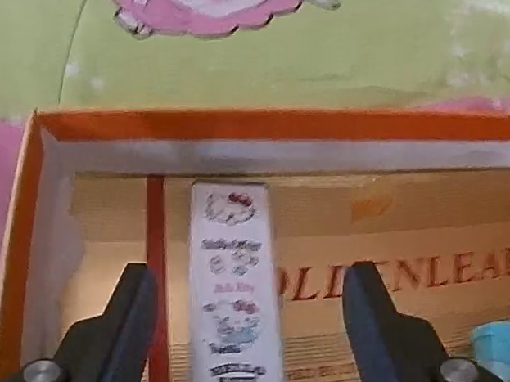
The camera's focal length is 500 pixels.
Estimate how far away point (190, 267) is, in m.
0.138
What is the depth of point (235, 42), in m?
0.224
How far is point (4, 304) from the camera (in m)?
0.107
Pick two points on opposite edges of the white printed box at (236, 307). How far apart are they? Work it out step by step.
Real size ≈ 2.4 cm
Edges: (190, 308), (278, 307)
Size in pixels = √((278 - 190)² + (308 - 307)²) = 88 px
